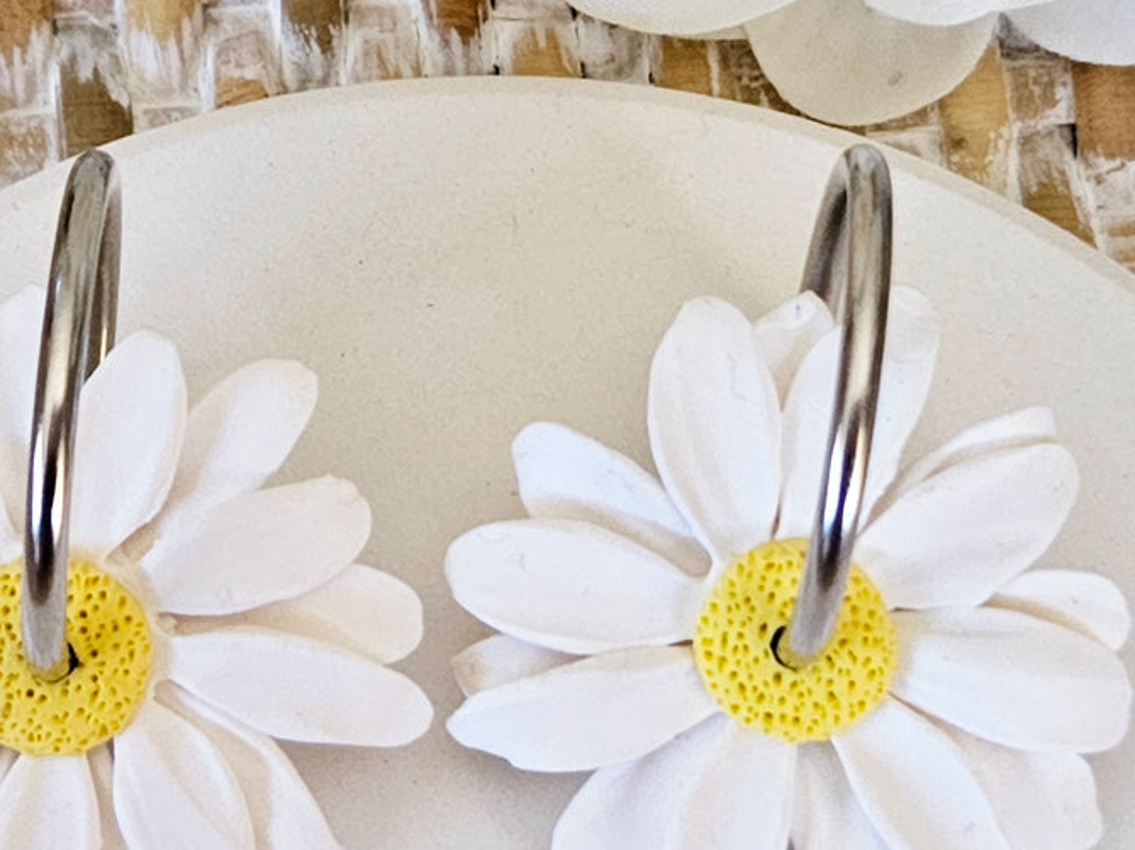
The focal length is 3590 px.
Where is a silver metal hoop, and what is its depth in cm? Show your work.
Pixel: (65, 391)
Edge pixels: (34, 671), (94, 150)
Size in the image = sqrt((94 - 34)^2 + (671 - 150)^2) = 524 px
Physical size: about 2.8 cm
Depth = focal length * physical size / size in the image = 3590 * 2.8 / 524 = 19.2 cm
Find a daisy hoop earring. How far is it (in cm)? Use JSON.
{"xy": [65, 631], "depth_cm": 19.5}
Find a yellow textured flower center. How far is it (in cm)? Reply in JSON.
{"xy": [67, 694], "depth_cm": 19.7}
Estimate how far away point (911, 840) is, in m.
0.200
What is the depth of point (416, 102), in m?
0.219
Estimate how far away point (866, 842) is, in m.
0.202
